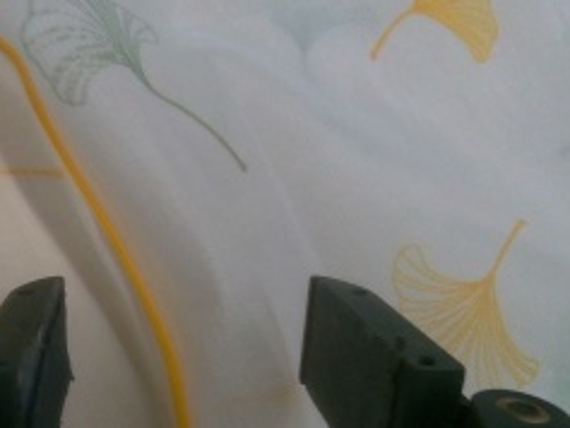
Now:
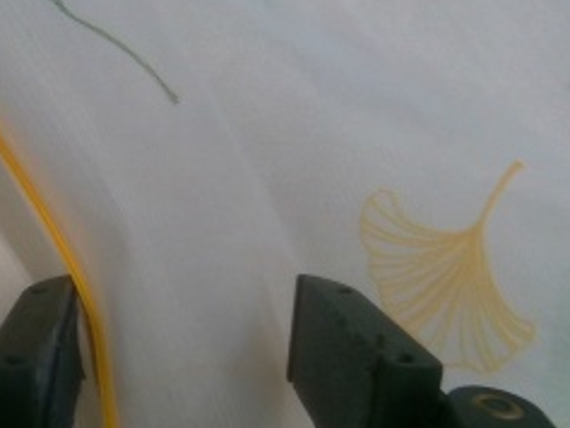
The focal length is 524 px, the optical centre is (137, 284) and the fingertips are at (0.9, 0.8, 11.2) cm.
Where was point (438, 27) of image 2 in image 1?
[452, 98]
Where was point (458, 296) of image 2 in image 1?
[474, 337]
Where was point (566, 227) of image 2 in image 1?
[564, 275]
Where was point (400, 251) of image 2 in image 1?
[426, 297]
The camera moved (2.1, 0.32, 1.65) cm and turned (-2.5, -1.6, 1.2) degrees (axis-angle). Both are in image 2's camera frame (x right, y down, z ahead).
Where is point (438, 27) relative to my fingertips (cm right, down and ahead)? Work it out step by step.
Match in image 1: (452, 98)
Lens distortion: small
Without the rotation = (452, 98) rotated by (2.5, 1.6, -1.2) degrees = (474, 61)
Disparity in x = 474 − 438 = 36 px
Pixels from centre = 474 − 137 = 337 px
Depth = (focal length × move right − pixels from centre × move ahead) / disparity = (524 × 2.1 − 337 × 1.65) / 36 = (1100.4 − 556.05) / 36 = 544.35 / 36 = 15.1 cm
Right of the camera ≈ 8.8 cm
Down from the camera ≈ -7.5 cm
From the fingertips = (right, down, depth) − fingertips = (8.8, -7.5, 15.1) − (0.9, 0.8, 11.2) = (7.9, -8.3, 3.9) cm
Between the fingers? no
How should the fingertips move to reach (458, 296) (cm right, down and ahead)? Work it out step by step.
Match in image 1: (474, 337)
Lens distortion: small
Without the rotation = (474, 337) rotated by (2.5, 1.6, -1.2) degrees = (495, 307)
Disparity in x = 495 − 458 = 37 px
Pixels from centre = 495 − 137 = 358 px
Depth = (focal length × move right − pixels from centre × move ahead) / disparity = (524 × 2.1 − 358 × 1.65) / 37 = (1100.4 − 590.7) / 37 = 509.7 / 37 = 13.8 cm
Right of the camera = (x − centre x) × depth / focal length = (458 − 137) × 13.8 / 524 = 8.5 cm
Down from the camera = (y − centre y) × depth / focal length = (296 − 284) × 13.8 / 524 = 0.3 cm
From the fingertips = (right, down, depth) − fingertips = (8.5, 0.3, 13.8) − (0.9, 0.8, 11.2) = (7.6, -0.5, 2.6) cm
Between the fingers? no
